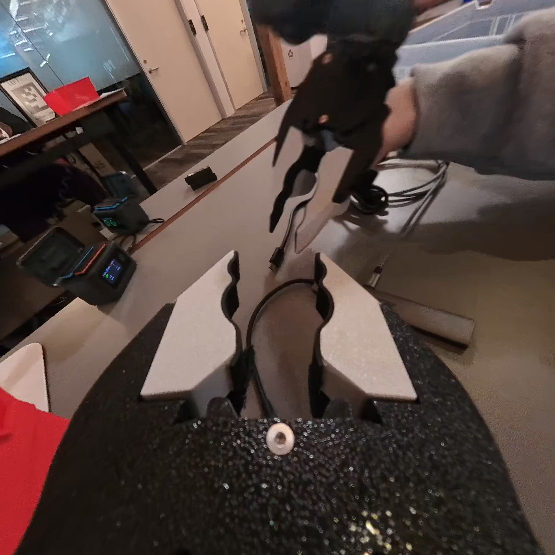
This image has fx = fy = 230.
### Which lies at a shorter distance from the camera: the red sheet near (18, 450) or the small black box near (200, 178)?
In this photo, of the red sheet near (18, 450) and the small black box near (200, 178), the one closer to the camera is the red sheet.

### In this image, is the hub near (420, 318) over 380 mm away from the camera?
no

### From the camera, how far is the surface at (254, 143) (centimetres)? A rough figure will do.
The camera sees the surface at (254, 143) at a depth of 57 cm.

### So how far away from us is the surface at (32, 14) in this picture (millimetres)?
The surface at (32, 14) appears at a camera distance of 2317 mm.

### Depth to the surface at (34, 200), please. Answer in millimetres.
From the lens, the surface at (34, 200) is about 1195 mm away.

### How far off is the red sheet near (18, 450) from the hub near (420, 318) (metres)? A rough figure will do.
Going straight from the hub near (420, 318) to the red sheet near (18, 450) covers 0.24 m.

